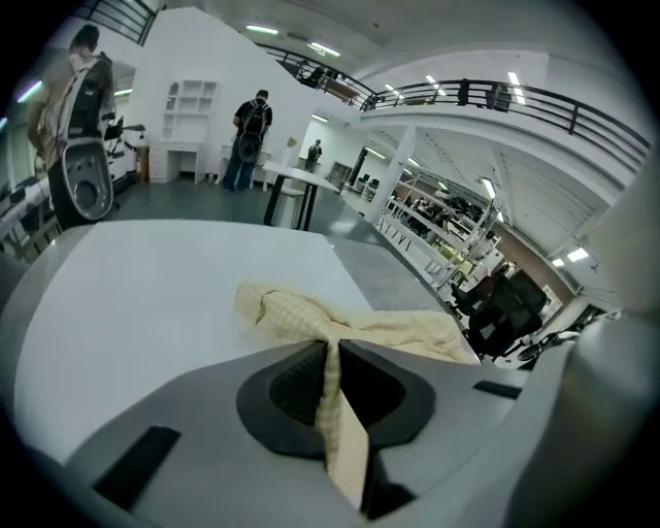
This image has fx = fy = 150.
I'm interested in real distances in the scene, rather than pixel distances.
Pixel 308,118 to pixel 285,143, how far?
0.8 m.
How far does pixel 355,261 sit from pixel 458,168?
5.7 m.
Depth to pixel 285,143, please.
2.7 m.
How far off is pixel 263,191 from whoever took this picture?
2.9 m.
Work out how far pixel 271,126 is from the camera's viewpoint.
2.4 m.
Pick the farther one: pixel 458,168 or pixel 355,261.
Pixel 458,168.
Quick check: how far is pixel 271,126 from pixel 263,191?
1.4 m.
